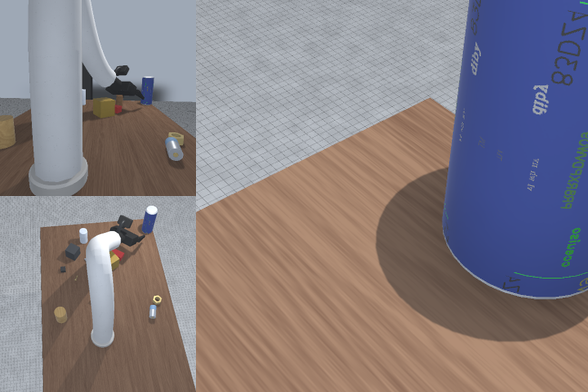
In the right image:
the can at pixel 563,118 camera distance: 5.7 inches.
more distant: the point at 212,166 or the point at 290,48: The point at 290,48.
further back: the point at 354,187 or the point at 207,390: The point at 354,187.
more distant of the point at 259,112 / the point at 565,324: The point at 259,112.
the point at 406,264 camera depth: 7.8 inches.
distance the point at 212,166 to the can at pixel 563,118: 60.8 inches.
